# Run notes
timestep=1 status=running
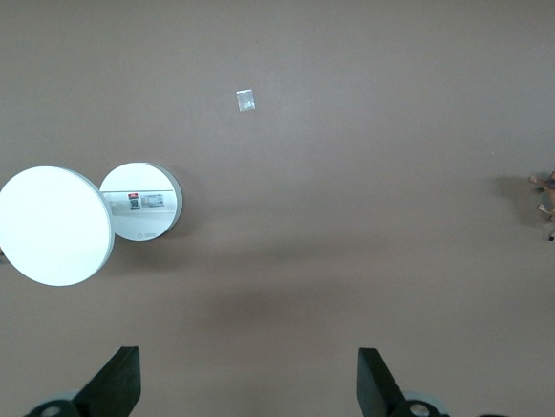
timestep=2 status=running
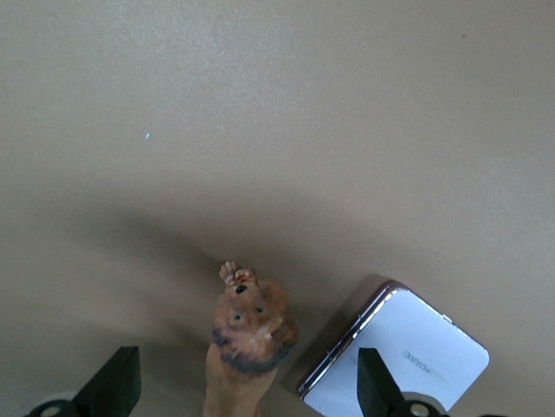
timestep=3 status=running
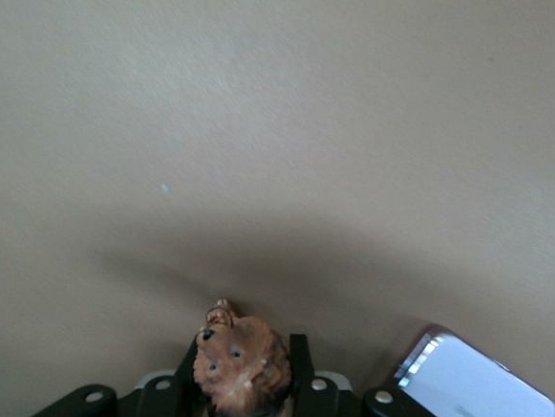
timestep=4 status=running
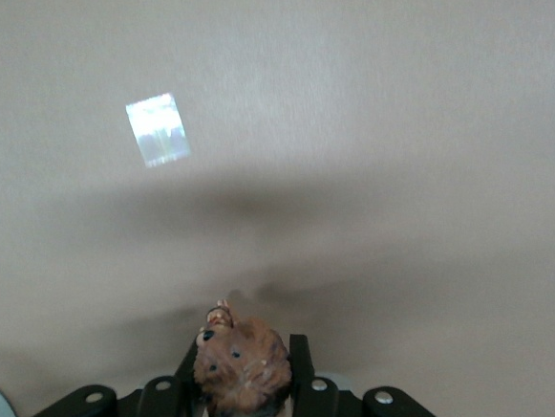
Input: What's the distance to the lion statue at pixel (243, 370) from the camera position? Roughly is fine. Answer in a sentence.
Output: From where the picture was taken, the lion statue at pixel (243, 370) is about 0.12 m away.
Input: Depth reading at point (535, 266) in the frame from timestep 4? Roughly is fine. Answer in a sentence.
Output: Measured from the camera, point (535, 266) in the frame from timestep 4 is 0.21 m away.
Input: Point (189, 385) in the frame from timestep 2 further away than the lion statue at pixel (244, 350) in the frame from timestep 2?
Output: yes
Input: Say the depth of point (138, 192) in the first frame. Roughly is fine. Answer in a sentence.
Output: The picture puts point (138, 192) in the first frame at a depth of 0.55 m.
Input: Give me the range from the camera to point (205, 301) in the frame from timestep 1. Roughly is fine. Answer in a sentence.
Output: Relative to the camera, point (205, 301) in the frame from timestep 1 sits at a depth of 0.60 m.
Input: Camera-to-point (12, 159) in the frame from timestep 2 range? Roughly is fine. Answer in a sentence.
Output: Point (12, 159) in the frame from timestep 2 appears at a camera distance of 0.17 m.
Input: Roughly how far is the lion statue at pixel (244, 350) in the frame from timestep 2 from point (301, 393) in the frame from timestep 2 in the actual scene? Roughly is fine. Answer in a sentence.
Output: The distance from the lion statue at pixel (244, 350) in the frame from timestep 2 to point (301, 393) in the frame from timestep 2 is 0.09 m.
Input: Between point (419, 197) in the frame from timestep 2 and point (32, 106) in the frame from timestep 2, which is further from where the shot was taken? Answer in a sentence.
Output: Seen from the camera, of point (32, 106) in the frame from timestep 2 and point (419, 197) in the frame from timestep 2 the further one is point (419, 197) in the frame from timestep 2.
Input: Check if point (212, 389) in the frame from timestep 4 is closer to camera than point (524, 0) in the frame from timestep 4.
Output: yes
